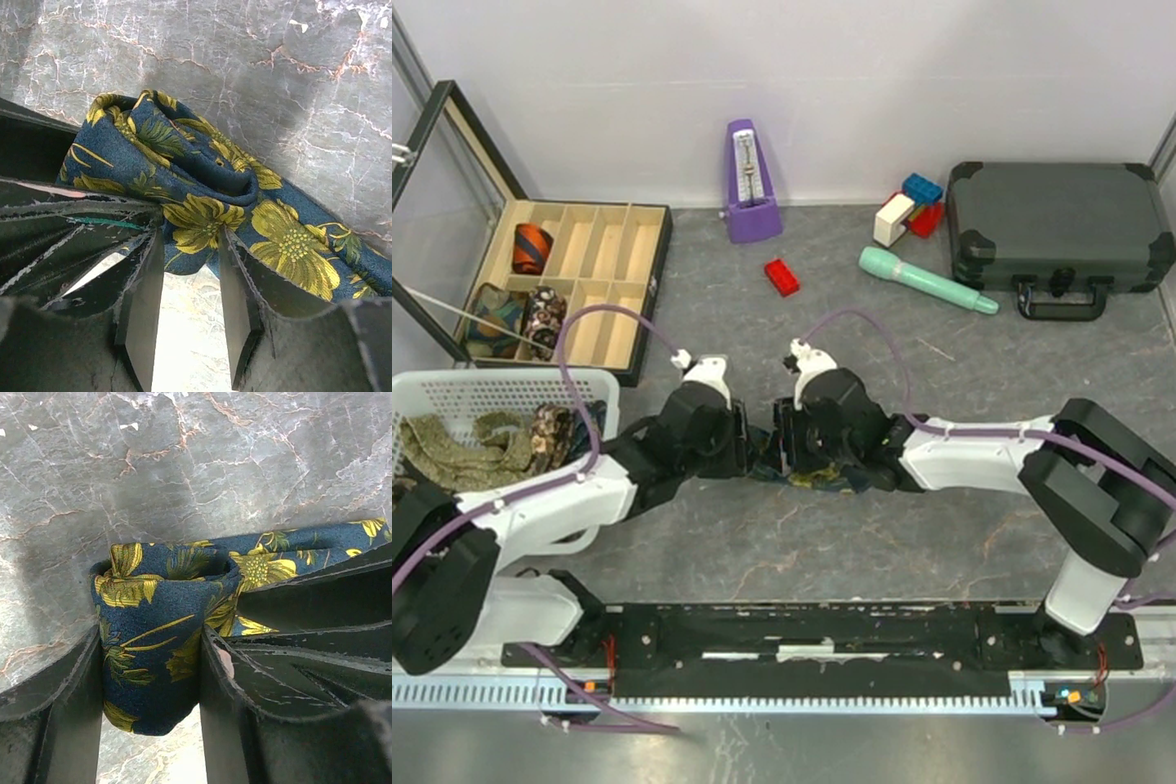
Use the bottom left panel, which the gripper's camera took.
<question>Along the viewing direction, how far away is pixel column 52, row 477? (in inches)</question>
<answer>6.1 inches</answer>
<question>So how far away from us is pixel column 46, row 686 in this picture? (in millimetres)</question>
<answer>80 millimetres</answer>
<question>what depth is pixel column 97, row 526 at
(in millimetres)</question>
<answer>166 millimetres</answer>
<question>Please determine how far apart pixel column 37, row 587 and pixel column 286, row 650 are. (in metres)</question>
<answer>0.112 metres</answer>
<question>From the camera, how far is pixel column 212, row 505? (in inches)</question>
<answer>7.5 inches</answer>
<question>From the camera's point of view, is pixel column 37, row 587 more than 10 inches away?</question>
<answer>no</answer>
